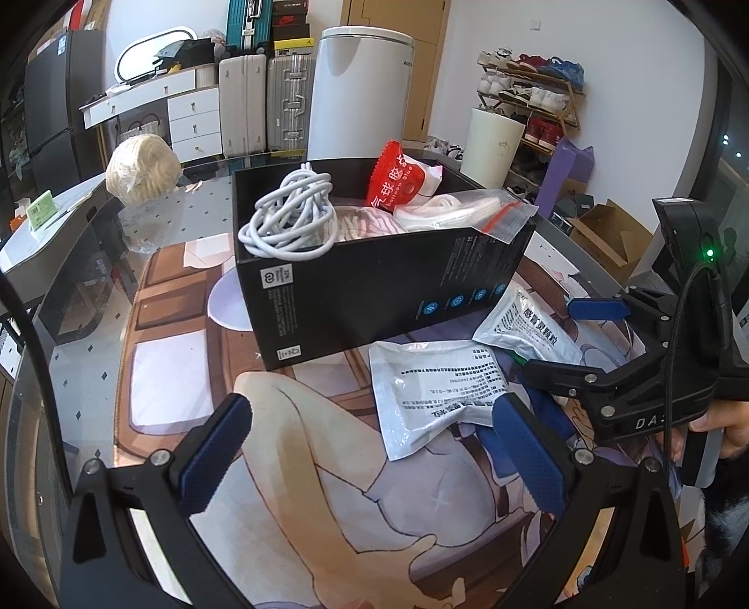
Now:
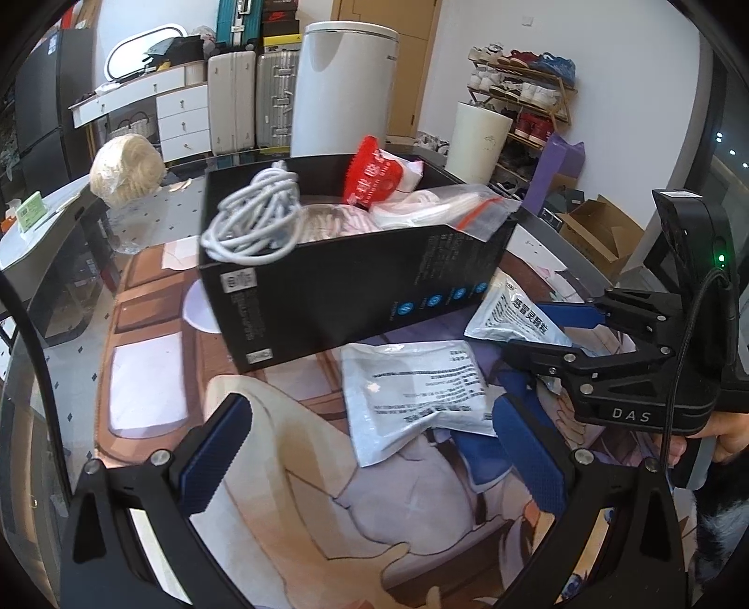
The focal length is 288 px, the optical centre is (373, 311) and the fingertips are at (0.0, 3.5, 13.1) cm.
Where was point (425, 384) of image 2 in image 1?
[450, 380]
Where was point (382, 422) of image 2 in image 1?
[411, 417]
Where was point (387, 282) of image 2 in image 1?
[413, 282]
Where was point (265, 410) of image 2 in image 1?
[294, 406]
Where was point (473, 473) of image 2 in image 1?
[496, 467]
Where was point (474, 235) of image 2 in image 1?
[498, 237]
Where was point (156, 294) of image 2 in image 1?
[178, 292]
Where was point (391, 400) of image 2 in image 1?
[418, 396]
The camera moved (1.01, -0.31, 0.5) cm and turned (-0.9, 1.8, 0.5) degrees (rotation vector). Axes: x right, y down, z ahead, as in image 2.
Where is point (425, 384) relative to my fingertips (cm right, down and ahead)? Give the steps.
Match in image 1: (450, 380)
Lens distortion: too large to triangulate
Depth by eye ≈ 14.8 cm
Right of the camera ≈ 2.8 cm
Down from the camera ≈ 3.9 cm
From the fingertips = (right, down, depth) - fingertips = (2.8, 3.9, 14.8) - (0.0, 3.5, 13.1) = (2.8, 0.4, 1.7) cm
Between the fingers? no
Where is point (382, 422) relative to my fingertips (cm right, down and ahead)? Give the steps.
Match in image 1: (411, 417)
Lens distortion: small
Without the rotation = (411, 417) rotated by (0.9, -1.8, -0.5) degrees = (403, 411)
Shift in x = 403 - 382 = 21 px
Pixels from centre = 403 - 373 = 30 px
Depth = (focal length × move right - pixels from centre × move ahead) / shift = (288 × 1.01 - 30 × 0.5) / 21 = (290.88 - 15) / 21 = 275.88 / 21 = 13.1 cm
Right of the camera ≈ 0.5 cm
Down from the camera ≈ 5.3 cm
From the fingertips = (right, down, depth) - fingertips = (0.5, 5.3, 13.1) - (0.0, 3.5, 13.1) = (0.5, 1.8, 0.0) cm
Between the fingers? maybe
